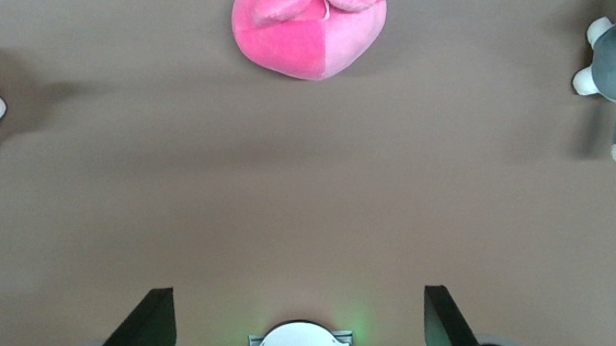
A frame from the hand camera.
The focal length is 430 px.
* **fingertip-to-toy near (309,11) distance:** 0.33 m
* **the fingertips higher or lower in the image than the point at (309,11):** lower
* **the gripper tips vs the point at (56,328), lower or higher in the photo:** higher
